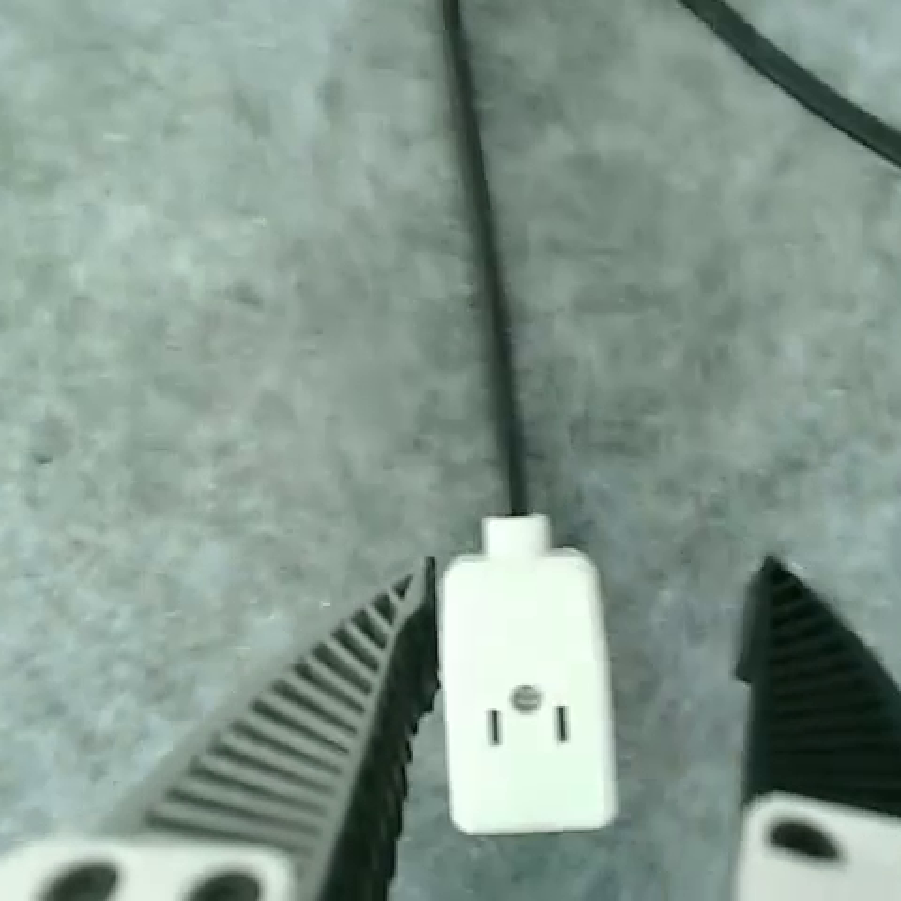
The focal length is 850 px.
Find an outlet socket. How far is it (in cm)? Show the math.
Position in the image: (528, 714)
Edge pixels: (513, 517), (536, 830)
Size in pixels = sqrt((536 - 513)^2 + (830 - 517)^2) = 314 px
True size ≈ 4.5 cm
Depth = focal length * true size / size in pixels = 850 * 4.5 / 314 = 12.2 cm
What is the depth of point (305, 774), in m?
0.083
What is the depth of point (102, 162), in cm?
14.2
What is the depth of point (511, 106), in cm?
13.7
